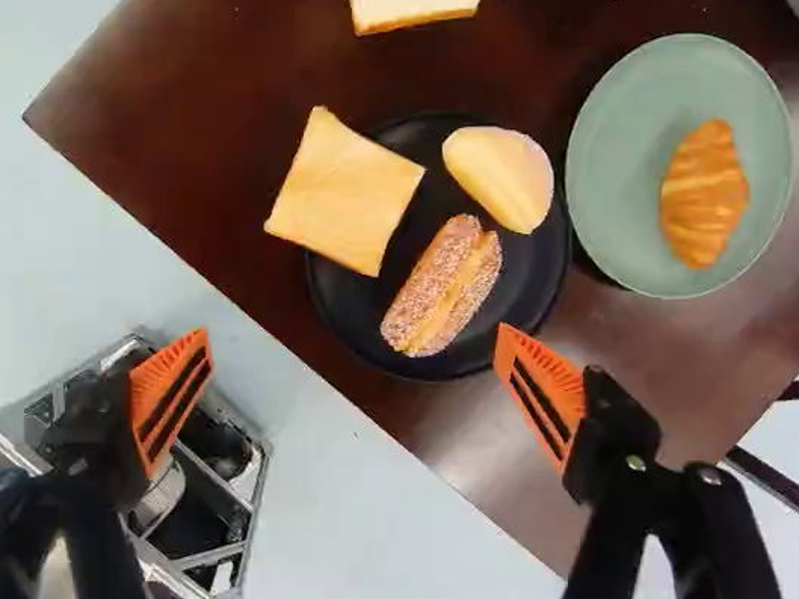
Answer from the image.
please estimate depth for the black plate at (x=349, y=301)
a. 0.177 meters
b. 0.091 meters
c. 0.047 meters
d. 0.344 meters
d. 0.344 meters
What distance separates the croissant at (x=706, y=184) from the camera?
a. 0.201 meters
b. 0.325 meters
b. 0.325 meters
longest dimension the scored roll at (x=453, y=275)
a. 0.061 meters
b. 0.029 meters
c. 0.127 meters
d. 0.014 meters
c. 0.127 meters
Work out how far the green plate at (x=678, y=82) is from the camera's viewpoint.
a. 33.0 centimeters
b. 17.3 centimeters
a. 33.0 centimeters
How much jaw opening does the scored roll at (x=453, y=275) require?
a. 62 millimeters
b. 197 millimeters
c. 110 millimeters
a. 62 millimeters
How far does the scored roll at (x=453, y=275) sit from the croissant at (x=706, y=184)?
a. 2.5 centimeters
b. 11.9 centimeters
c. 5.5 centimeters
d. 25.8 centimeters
d. 25.8 centimeters
